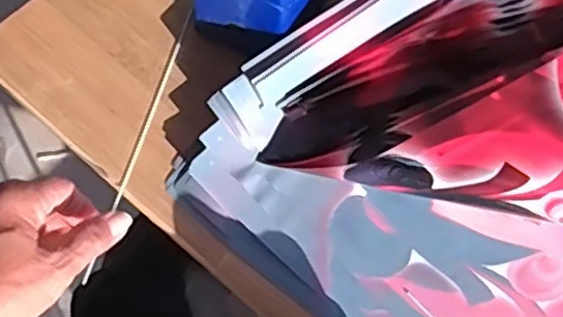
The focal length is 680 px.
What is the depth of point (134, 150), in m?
0.440
